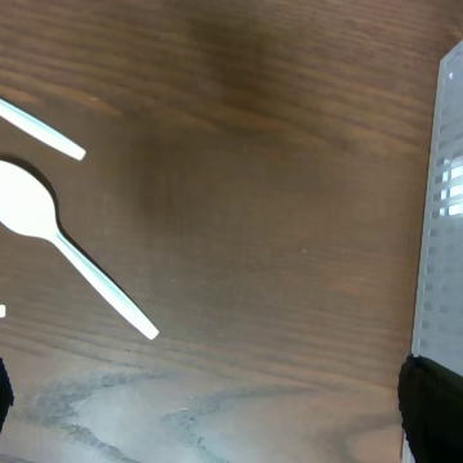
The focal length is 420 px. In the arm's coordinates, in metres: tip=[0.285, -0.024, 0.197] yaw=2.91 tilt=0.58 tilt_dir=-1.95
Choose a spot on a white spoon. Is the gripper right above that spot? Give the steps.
White spoon: pixel (17, 197)
Spot straight below the gripper: (170, 312)
Error right in the picture ≈ -0.110 m
Error up in the picture ≈ 0.081 m
Picture right, in the arm's axes = (cos(yaw), sin(yaw)) = (cos(2.91), sin(2.91)) = (-0.973, 0.230)
Picture up, in the arm's axes = (-sin(yaw), cos(yaw)) = (-0.230, -0.973)
Move = error right · picture right + error up · picture up = -0.110 · (-0.973, 0.230) + 0.081 · (-0.230, -0.973) = (0.088, -0.104) m
Target = tip + move = (0.285, -0.024) + (0.088, -0.104) = (0.373, -0.128) m
Length of the move = √(0.088² + (-0.104)²) = 0.136 m
Lined up (within 0.02 m)? 0.136 ≥ 0.02, so no
